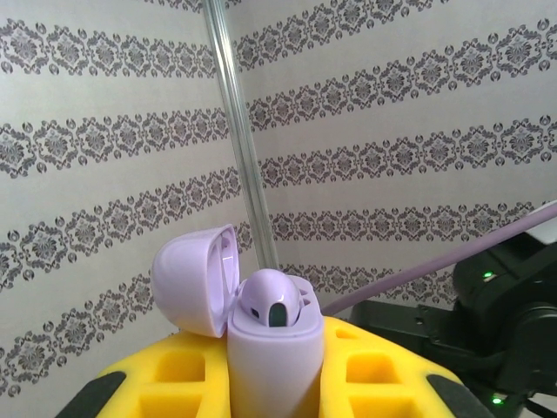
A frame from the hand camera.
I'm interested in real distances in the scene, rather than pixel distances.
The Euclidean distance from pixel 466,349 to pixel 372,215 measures 497 mm.
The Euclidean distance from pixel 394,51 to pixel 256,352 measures 647 mm.
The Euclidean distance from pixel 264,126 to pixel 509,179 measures 485 mm.
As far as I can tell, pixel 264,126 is 778 mm from the camera.
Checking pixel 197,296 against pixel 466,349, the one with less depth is pixel 197,296.
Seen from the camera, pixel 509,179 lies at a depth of 555 mm.
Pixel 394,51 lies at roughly 591 mm from the camera.
